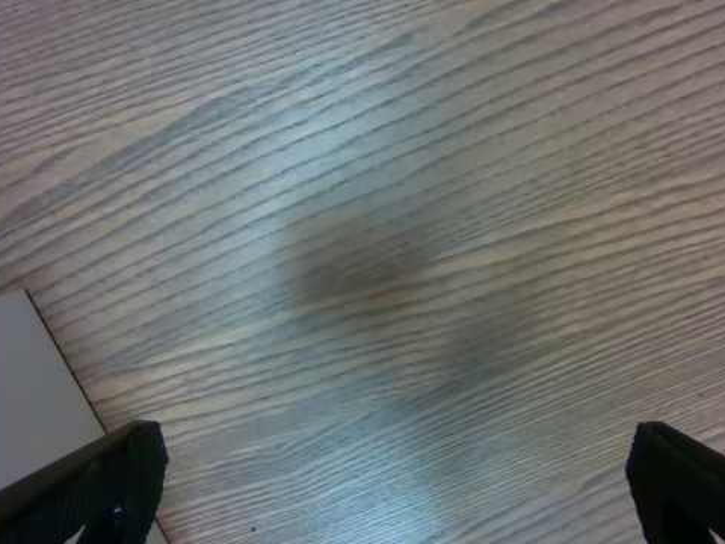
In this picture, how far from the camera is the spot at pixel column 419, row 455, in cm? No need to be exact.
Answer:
Approximately 29 centimetres.
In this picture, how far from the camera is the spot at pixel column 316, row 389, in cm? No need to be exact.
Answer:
Approximately 28 centimetres.
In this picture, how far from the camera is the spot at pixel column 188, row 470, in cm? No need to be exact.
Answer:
Approximately 29 centimetres.
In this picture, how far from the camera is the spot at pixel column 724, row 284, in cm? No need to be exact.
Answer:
Approximately 28 centimetres.
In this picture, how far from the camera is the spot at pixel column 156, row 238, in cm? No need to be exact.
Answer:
Approximately 27 centimetres.
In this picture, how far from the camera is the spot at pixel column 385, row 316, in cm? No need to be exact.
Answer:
Approximately 28 centimetres.
